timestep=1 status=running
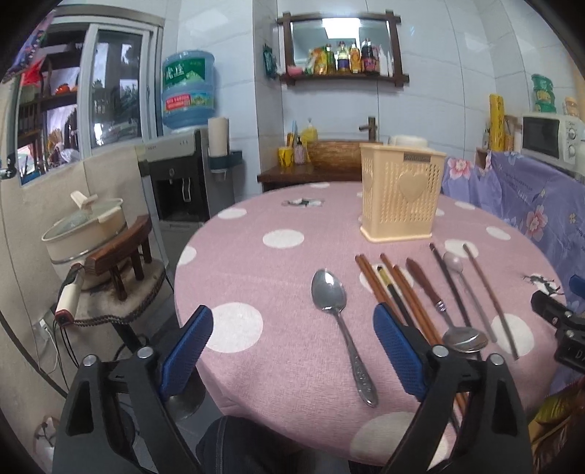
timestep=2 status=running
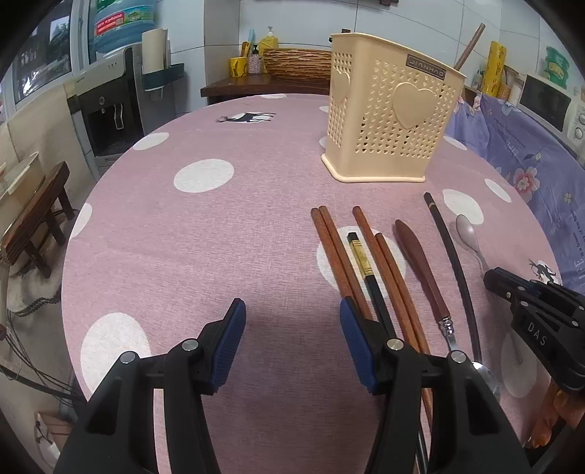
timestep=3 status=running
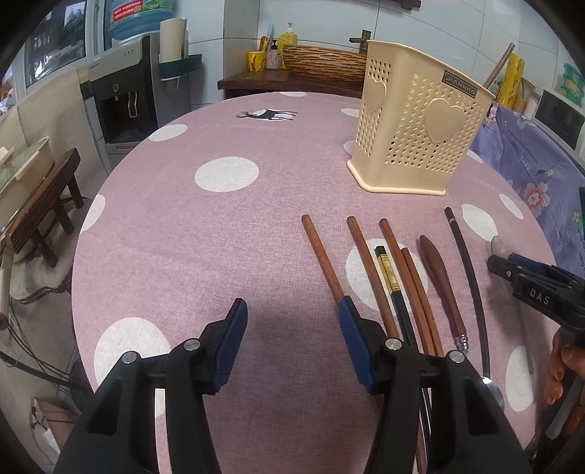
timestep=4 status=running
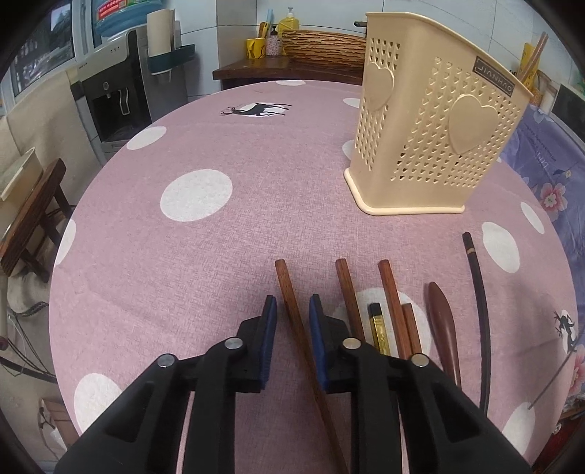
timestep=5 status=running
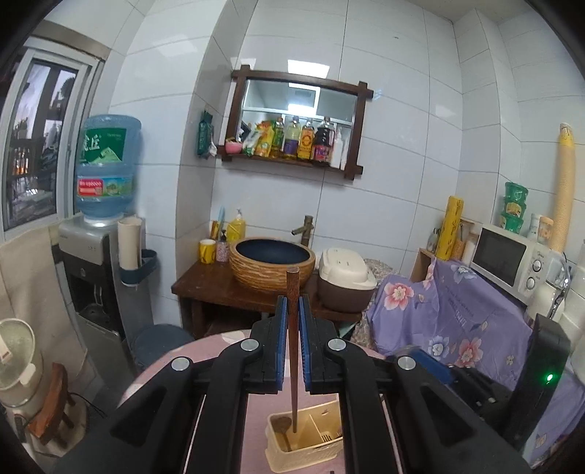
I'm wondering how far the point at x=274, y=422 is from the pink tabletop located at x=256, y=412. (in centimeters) Somewhere around 17.5 centimetres.
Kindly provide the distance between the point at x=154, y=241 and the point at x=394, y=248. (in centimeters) Looks like 127.5 centimetres.
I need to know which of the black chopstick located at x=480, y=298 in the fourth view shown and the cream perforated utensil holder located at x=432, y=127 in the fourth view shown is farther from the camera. The black chopstick is farther.
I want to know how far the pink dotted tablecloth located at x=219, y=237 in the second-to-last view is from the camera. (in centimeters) Around 15.6 centimetres.
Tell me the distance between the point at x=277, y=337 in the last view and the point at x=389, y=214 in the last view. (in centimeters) I get 126.1 centimetres.
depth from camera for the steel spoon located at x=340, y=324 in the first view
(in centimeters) I'd say 20.2 centimetres.
